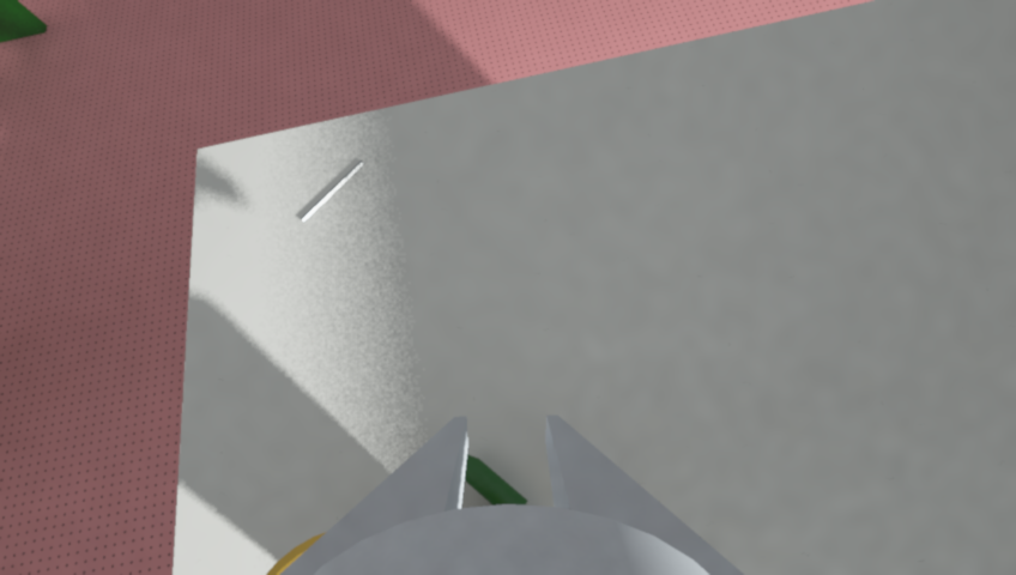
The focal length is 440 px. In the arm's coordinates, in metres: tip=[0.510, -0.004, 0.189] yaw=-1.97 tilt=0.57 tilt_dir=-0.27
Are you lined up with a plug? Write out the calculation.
Plug: pixel (490, 484)
Spot straight below the gripper: (523, 436)
Gap right in the image ≈ -0.018 m
Gap up in the image ≈ -0.025 m
Image right, in the arm's axes = (cos(yaw), sin(yaw)) = (cos(-1.97), sin(-1.97)) = (-0.389, -0.921)
Image up, in the arm's axes = (-sin(yaw), cos(yaw)) = (0.921, -0.389)
Move = gap right * image right + gap up * image up = -0.018 * (-0.389, -0.921) + (-0.025) * (0.921, -0.389) = (-0.016, 0.026) m
Goal = tip + move = (0.510, -0.004) + (-0.016, 0.026) = (0.494, 0.022) m
Distance to move = sqrt((-0.016)^2 + 0.026^2) = 0.031 m
Lined up (within 0.02 m)? 0.031 >= 0.02, so no
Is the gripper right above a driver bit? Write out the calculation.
Driver bit: pixel (332, 191)
Spot straight below the gripper: (523, 436)
Gap right in the image ≈ -0.135 m
Gap up in the image ≈ 0.173 m
Image right, in the arm's axes = (cos(yaw), sin(yaw)) = (cos(-1.97), sin(-1.97)) = (-0.389, -0.921)
Image up, in the arm's axes = (-sin(yaw), cos(yaw)) = (0.921, -0.389)
Move = gap right * image right + gap up * image up = -0.135 * (-0.389, -0.921) + 0.173 * (0.921, -0.389) = (0.212, 0.057) m
Goal = tip + move = (0.510, -0.004) + (0.212, 0.057) = (0.722, 0.053) m
Distance to move = sqrt(0.212^2 + 0.057^2) = 0.220 m
Lined up (within 0.02 m)? 0.220 >= 0.02, so no
